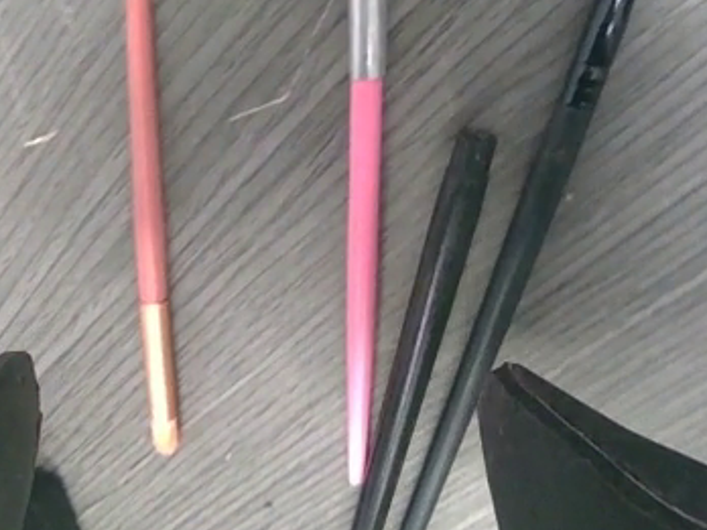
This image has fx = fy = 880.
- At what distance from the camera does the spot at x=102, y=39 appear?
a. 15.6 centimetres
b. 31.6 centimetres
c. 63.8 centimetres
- a
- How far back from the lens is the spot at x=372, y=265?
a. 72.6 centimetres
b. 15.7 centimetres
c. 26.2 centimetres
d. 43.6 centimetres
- b
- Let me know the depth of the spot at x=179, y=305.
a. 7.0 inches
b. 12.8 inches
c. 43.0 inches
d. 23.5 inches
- a
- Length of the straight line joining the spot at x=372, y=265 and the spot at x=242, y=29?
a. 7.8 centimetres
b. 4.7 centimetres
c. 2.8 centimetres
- b
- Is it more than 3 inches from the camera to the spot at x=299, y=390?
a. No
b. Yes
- b
